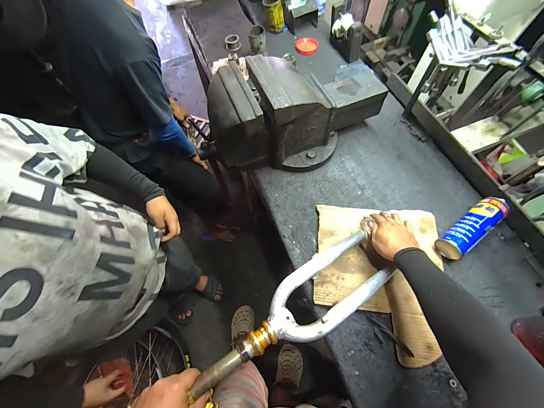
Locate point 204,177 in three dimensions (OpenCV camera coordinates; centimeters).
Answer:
(-33.6, -13.3, 118.9)

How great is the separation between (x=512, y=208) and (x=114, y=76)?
1.123 m

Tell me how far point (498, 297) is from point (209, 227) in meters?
1.266

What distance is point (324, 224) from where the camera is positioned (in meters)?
0.681

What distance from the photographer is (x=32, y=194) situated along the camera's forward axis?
0.367 m

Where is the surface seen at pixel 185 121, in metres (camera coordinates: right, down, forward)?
(-0.457, -0.432, 1.262)

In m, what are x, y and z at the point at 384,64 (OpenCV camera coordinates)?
(0.534, -0.662, 1.144)

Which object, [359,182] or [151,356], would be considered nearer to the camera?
[359,182]

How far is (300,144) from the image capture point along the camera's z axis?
2.363ft

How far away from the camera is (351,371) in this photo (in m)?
0.544

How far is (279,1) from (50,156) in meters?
1.009

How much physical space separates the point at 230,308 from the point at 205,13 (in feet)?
5.356

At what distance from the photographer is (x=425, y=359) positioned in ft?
1.746

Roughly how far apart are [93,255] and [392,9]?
270.3 cm

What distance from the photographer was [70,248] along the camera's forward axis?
1.247 feet

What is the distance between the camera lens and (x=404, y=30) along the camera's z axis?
202.1 centimetres

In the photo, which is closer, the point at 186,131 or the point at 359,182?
the point at 359,182

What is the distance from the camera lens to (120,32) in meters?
0.593

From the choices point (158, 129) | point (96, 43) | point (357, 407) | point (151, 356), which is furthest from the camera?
point (151, 356)

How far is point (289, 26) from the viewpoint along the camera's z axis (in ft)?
3.472

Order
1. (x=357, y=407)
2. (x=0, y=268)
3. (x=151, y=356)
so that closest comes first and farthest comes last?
(x=0, y=268) < (x=357, y=407) < (x=151, y=356)

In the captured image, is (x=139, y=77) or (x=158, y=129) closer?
(x=139, y=77)

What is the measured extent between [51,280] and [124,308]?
183 mm
